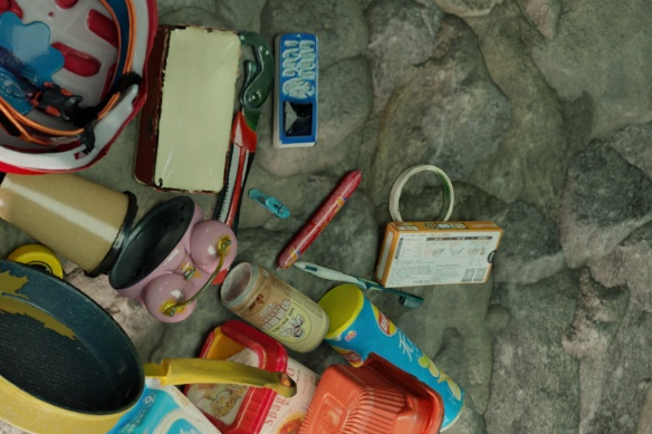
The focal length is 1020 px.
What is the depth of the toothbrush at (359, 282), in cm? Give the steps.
Opposite edges: (294, 263), (421, 304)
Actual size across the line of sight ≈ 15.5 cm
Size in the image = √((421 - 294)² + (304 - 263)²) = 133 px
Depth = focal length · actual size / size in the image = 1020 · 15.5 / 133 = 118.9 cm
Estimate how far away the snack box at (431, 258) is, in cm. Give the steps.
Opposite edges: (378, 254), (495, 253)
Actual size across the line of sight ≈ 13.8 cm
Size in the image = √((495 - 378)² + (254 - 253)²) = 117 px
Depth = focal length · actual size / size in the image = 1020 · 13.8 / 117 = 120.3 cm
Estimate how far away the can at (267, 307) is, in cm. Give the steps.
Opposite edges: (226, 275), (324, 338)
Actual size across the line of sight ≈ 12.7 cm
Size in the image = √((324 - 226)² + (338 - 275)²) = 117 px
Depth = focal length · actual size / size in the image = 1020 · 12.7 / 117 = 110.7 cm
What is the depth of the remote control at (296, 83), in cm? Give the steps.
Opposite edges: (296, 32), (296, 146)
Actual size across the line of sight ≈ 12.4 cm
Size in the image = 146 - 32 = 114 px
Depth = focal length · actual size / size in the image = 1020 · 12.4 / 114 = 110.9 cm
